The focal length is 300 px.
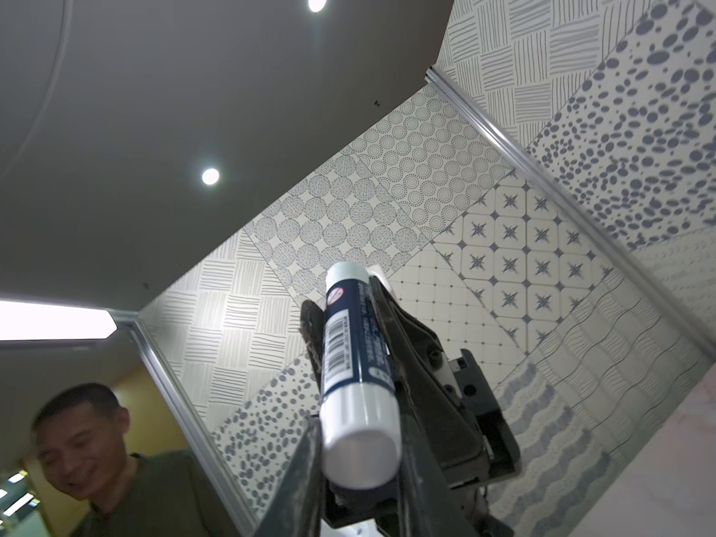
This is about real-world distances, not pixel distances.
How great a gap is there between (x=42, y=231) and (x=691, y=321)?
2.541 m

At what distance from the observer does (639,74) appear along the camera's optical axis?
0.497m

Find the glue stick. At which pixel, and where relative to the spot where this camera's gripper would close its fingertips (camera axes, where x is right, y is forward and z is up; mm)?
(358, 371), offset (0, -5, 20)

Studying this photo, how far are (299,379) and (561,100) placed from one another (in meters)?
0.806

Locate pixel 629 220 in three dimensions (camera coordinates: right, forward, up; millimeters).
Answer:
(606, 673, 100)

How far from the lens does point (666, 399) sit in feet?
2.252

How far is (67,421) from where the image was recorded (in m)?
0.665

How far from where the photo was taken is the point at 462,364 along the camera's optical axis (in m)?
0.177

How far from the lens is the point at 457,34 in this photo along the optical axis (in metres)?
0.723

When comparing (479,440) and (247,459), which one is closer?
(479,440)

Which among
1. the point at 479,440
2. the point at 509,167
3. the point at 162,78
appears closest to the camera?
the point at 479,440

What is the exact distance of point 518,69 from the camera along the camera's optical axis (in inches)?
25.96

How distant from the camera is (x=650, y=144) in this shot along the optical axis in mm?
549

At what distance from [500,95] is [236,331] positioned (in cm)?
84.4

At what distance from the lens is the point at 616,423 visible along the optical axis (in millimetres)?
678

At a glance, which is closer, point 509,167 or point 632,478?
point 632,478

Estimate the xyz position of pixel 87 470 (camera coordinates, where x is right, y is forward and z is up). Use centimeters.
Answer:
(-60.8, 67.7, -42.4)

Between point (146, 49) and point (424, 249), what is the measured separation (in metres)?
1.502
